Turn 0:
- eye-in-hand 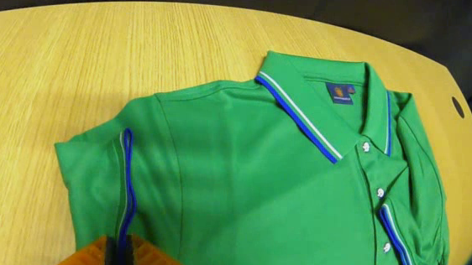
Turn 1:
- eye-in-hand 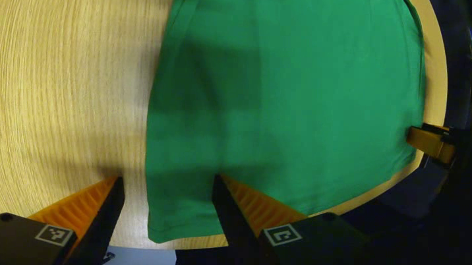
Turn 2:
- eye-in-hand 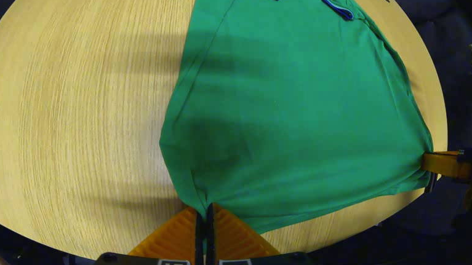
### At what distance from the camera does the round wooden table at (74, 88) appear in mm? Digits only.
143

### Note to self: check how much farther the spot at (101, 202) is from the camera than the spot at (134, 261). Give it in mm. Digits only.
91

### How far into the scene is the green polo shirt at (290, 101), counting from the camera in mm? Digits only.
187

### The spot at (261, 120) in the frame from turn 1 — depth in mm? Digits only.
158

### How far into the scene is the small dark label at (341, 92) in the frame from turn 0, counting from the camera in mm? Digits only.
276

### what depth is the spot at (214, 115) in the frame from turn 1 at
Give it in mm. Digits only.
145

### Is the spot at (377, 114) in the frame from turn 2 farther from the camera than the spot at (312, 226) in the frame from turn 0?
yes

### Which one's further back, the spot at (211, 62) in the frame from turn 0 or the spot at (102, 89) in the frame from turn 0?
spot at (211, 62) in the frame from turn 0

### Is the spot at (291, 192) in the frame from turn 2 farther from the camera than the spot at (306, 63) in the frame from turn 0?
no

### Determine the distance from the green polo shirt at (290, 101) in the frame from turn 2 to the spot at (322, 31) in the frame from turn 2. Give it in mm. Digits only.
126

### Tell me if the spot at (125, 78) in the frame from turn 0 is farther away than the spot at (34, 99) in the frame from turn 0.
yes

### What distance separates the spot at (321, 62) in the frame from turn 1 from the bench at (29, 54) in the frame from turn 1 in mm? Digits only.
233

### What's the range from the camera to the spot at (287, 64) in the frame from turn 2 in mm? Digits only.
189

